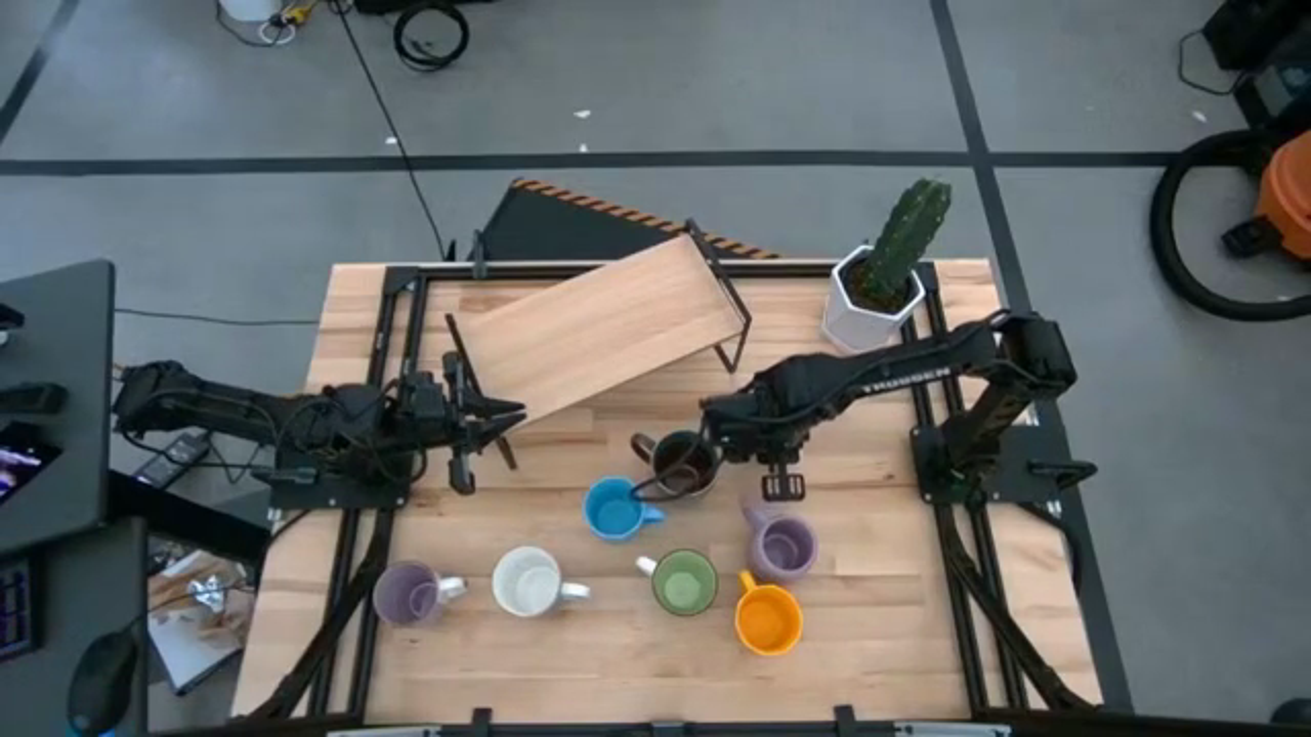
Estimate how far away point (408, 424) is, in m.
0.804
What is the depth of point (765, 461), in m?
0.905
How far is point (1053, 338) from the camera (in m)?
0.680
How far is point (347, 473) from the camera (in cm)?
90.4
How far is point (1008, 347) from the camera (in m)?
0.706
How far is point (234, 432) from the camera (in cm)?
86.6
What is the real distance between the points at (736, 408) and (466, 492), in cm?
34.5
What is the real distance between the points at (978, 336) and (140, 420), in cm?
97.9
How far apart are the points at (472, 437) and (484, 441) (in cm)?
4.3
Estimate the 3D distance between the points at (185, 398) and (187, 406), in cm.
1.1
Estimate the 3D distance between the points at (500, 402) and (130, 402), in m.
0.461
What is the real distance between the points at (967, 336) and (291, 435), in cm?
78.2
